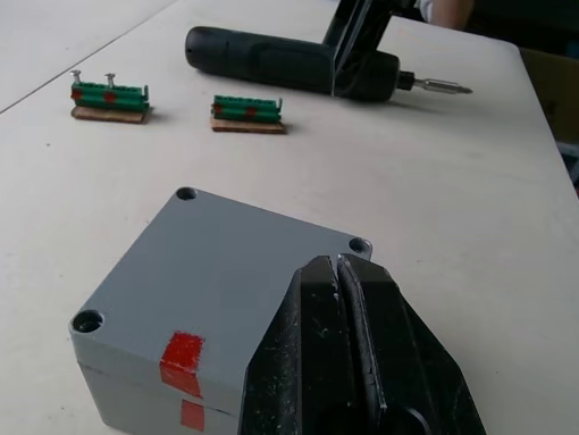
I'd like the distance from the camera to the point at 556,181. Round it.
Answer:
The point at 556,181 sits about 33 cm away.
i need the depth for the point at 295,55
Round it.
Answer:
It's 35 cm away.
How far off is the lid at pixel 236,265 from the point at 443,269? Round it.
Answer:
14 cm or so.
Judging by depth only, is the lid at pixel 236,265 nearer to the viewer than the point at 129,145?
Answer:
yes
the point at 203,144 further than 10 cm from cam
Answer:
yes
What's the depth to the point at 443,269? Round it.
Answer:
About 24 cm from the camera.
